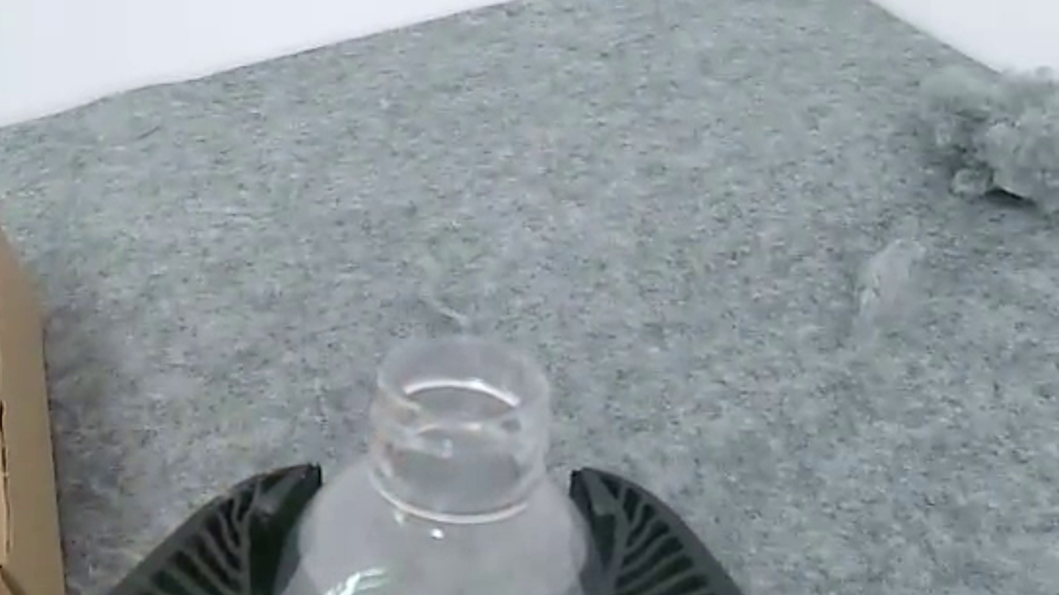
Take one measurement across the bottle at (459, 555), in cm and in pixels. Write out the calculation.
True size ≈ 4.0 cm
Edge pixels: (284, 555), (587, 555)
Size in pixels = 587 − 284 = 303 px
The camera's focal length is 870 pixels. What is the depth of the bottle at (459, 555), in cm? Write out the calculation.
Depth = focal length × true size ÷ size in pixels = 870 × 4.0 ÷ 303 = 11.5 cm
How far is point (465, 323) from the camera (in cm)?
34.2
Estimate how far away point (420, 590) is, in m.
0.108
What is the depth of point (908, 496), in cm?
28.9
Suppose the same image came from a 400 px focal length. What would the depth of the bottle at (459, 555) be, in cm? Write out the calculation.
Depth = focal length × true size ÷ size in pixels = 400 × 4.0 ÷ 303 = 5.3 cm
